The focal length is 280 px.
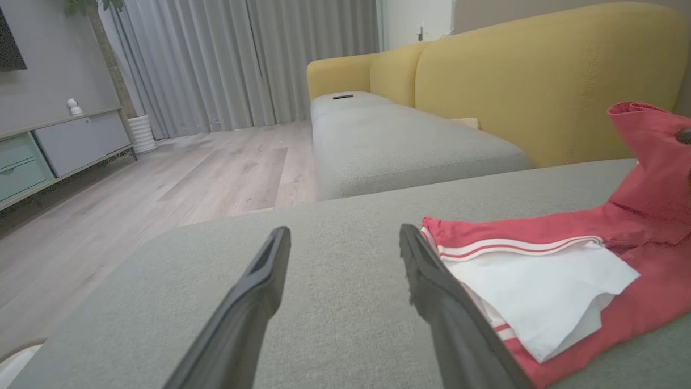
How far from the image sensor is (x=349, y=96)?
2105 millimetres

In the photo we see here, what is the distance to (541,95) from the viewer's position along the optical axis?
0.745 metres

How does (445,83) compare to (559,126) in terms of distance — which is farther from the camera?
(445,83)

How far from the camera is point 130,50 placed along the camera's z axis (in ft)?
10.518

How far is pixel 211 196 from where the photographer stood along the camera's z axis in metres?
1.583

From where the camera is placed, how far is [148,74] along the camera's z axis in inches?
130.99

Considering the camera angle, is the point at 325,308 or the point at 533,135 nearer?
the point at 325,308

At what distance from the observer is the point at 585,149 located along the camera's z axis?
0.683 meters

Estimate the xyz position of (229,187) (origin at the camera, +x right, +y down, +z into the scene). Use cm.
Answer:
(-71.3, -4.5, 169.6)

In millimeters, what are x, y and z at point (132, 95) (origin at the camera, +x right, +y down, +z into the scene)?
(-2565, -1200, 3290)

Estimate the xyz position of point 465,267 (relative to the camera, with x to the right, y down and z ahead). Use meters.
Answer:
(0.121, 0.074, 0.276)

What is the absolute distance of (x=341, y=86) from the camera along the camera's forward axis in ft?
9.309

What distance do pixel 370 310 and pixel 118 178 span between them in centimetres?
265.2

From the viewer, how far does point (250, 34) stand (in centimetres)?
332.1

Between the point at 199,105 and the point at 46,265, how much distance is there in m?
2.923

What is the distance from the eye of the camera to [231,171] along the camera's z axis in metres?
1.979

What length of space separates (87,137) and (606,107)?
2.936 metres

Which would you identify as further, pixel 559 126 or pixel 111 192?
pixel 111 192

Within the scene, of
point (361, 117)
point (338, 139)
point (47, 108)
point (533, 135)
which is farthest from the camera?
point (47, 108)

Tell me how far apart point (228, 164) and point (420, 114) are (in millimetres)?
1532

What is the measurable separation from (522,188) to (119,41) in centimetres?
432.7

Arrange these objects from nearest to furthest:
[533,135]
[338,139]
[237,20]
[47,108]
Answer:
1. [533,135]
2. [338,139]
3. [47,108]
4. [237,20]

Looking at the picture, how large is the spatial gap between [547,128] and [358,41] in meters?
3.320
